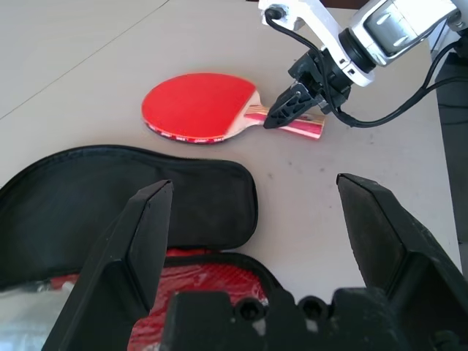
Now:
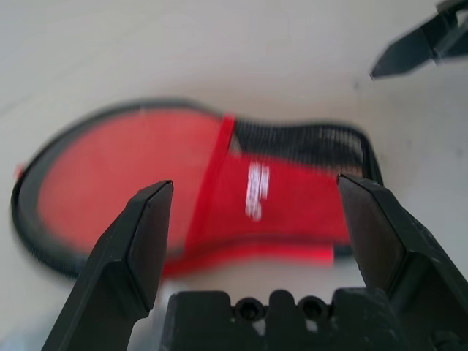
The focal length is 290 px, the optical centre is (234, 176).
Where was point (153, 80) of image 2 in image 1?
[87, 116]
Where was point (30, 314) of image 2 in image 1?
out of view
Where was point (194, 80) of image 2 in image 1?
[124, 115]
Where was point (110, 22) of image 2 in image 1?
[43, 55]
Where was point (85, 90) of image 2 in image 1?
[24, 128]
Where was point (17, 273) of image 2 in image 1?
out of view
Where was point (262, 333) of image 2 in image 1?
on the gripper
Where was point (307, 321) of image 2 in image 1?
on the gripper
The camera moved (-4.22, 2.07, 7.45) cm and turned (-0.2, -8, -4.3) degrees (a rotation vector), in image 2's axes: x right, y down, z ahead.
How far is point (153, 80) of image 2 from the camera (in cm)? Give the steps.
Same point in image 1: (87, 116)
Lens distortion: small
Without the rotation = (87, 116) rotated by (0.2, 8, 4.3) degrees = (139, 110)
Disparity in y = 110 − 80 = 30 px
Pixels from centre = 110 − 176 = -66 px
Depth = (focal length × move down − pixels from centre × move ahead) / disparity = (290 × 2.07 − (-66) × 7.45) / 30 = (600.3 − (-491.7)) / 30 = 1092 / 30 = 36.4 cm
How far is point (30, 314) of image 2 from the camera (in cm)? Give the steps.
Same point in image 1: out of view, so can't triangulate
Depth by eye ≈ 17.7 cm
